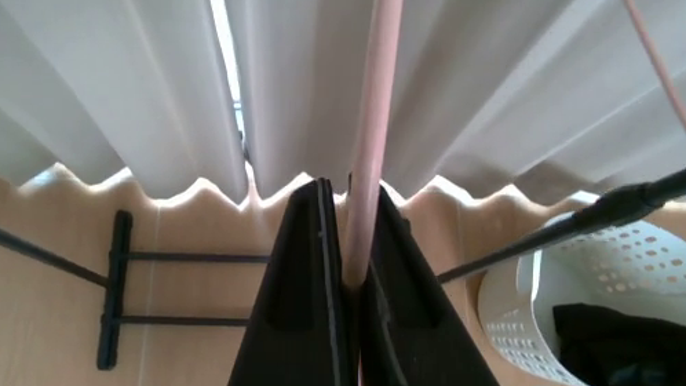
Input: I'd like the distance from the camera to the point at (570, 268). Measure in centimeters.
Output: ~119.6 cm
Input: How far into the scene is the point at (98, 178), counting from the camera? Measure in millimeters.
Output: ~1125 mm
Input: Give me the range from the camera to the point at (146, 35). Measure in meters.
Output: ~0.591 m
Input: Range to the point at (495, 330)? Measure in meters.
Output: ~1.090 m
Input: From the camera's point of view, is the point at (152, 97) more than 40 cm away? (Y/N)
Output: Y
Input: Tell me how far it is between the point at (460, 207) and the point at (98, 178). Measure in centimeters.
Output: ~98.5 cm
